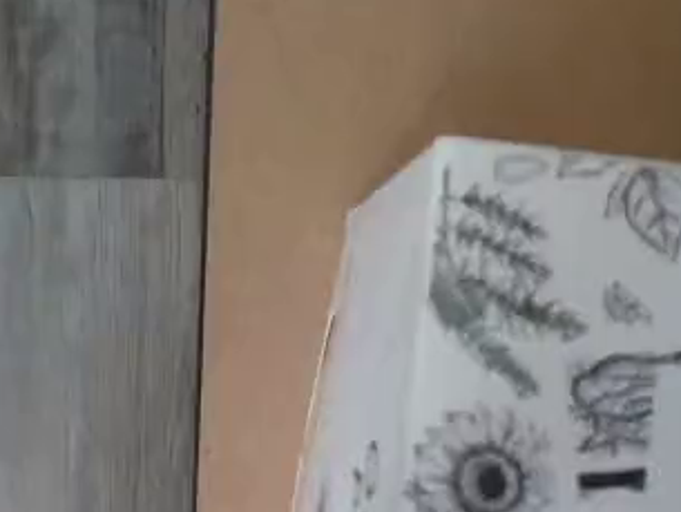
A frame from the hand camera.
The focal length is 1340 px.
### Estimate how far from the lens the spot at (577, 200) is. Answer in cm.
14.1 cm

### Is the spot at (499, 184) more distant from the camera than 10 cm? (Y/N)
Y

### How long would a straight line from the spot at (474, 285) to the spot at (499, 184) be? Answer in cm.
1.1 cm

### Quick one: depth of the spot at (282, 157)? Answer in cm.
32.2 cm

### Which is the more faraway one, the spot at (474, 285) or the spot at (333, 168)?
The spot at (333, 168)

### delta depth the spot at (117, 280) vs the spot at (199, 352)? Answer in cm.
6.7 cm

